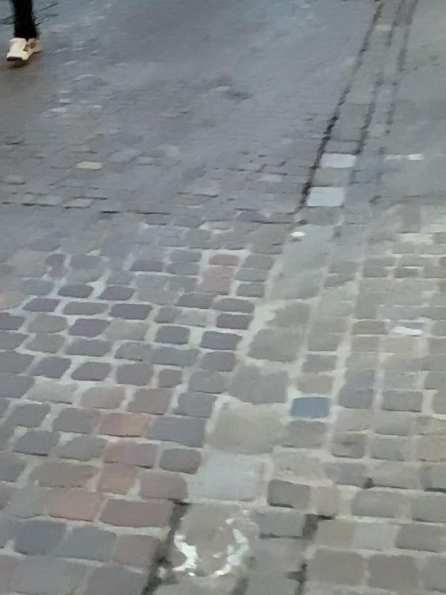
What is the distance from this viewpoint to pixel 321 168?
4.37 m

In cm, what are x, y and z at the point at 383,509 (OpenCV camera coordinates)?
(32, 42, 222)

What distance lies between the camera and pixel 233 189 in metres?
4.13

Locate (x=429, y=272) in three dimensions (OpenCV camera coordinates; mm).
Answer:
(628, -77, 3324)

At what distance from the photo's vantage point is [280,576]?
205cm

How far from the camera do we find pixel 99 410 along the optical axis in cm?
259

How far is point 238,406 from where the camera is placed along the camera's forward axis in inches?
103

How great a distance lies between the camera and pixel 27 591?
6.57 feet

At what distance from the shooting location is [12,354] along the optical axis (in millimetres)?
2833

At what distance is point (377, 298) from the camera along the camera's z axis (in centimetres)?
316

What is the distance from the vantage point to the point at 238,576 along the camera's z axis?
6.75ft

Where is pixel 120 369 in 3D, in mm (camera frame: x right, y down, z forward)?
(-255, 178, 2771)
